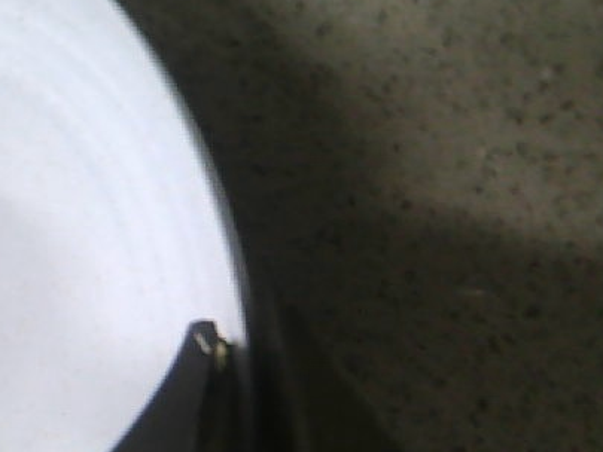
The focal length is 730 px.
What's the camera's distance to the surface at <110, 414>, in inches?
5.9
Can you see whether the surface at <206, 283> or the surface at <253, 393> is farther from the camera?
surface at <206, 283>
Please report the distance between the lens and the surface at <431, 320>. (in inches)
6.7
How far off is the surface at <472, 11> from the surface at <253, 393>, in inches?
4.4
Quick one: depth of the surface at <472, 11>, in inches?
6.7
Say the depth of the surface at <381, 412>. (in inches)
6.8
Give the depth of the surface at <492, 88> relative to the camera. (in inches)
6.6
